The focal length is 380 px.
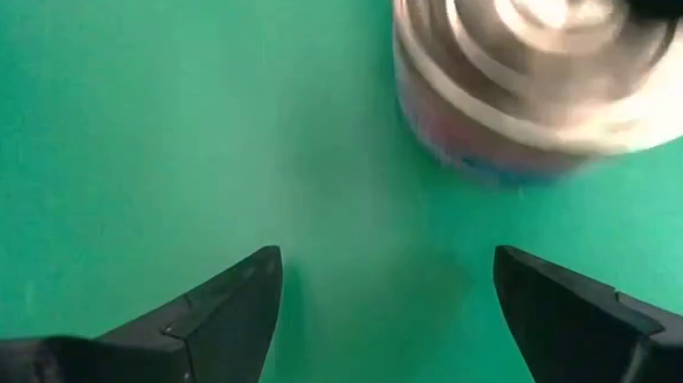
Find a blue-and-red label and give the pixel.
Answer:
(476,146)

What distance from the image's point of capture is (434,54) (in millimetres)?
85

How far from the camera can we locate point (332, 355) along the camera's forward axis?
114 millimetres

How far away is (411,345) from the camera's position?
0.372 ft

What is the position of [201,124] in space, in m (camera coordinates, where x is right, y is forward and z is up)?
(-0.050, 0.138, 0.024)

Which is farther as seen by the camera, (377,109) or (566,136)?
(377,109)

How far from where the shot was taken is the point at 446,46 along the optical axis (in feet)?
0.273

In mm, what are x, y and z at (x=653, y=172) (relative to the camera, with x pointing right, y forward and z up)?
(105, 123, 7)

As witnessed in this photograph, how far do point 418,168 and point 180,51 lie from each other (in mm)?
100

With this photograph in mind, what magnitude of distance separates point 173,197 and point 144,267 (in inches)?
0.97

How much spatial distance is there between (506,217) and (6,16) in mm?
207

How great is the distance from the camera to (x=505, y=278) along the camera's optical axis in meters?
0.097

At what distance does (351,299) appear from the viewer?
118 millimetres

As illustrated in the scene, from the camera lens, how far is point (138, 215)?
13.0cm

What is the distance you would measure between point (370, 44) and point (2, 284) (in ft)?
0.490

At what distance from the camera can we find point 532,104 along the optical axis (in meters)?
0.080

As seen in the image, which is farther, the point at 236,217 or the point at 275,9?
the point at 275,9

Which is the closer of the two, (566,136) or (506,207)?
(566,136)
